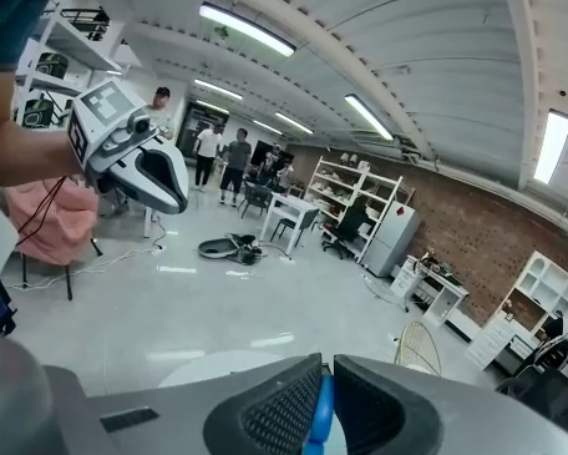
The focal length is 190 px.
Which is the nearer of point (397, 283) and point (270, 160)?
point (397, 283)

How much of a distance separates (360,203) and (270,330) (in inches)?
148.77

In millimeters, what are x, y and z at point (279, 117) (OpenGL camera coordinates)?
(-250, 3528, -5910)

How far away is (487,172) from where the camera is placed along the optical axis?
7.250ft

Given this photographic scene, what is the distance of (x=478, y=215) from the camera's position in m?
2.243

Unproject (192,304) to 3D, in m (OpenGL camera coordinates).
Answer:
(-0.764, -0.590, -1.425)

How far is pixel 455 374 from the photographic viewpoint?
117.8 cm

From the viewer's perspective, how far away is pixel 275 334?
1.386m

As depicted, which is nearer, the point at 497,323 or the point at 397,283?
the point at 497,323

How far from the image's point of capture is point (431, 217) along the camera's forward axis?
9.984 feet

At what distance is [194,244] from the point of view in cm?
231.2

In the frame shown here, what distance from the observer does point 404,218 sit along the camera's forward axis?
3.033 m

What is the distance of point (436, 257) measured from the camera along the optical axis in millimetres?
2801

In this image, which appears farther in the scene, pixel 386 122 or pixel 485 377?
pixel 386 122

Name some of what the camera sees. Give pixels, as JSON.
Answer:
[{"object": "blue handle", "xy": [317, 428]}]

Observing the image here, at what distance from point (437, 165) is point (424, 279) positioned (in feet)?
7.432

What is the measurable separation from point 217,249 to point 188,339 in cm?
123.2

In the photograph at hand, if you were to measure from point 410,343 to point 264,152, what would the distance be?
5595 millimetres
